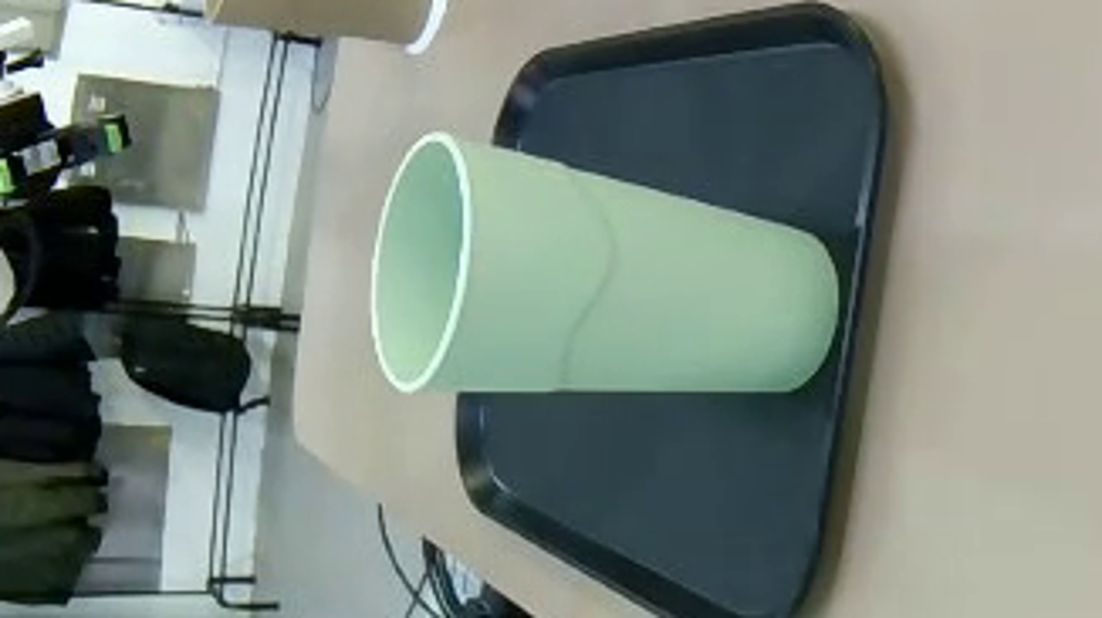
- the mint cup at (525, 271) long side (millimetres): 170
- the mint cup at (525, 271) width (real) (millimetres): 73
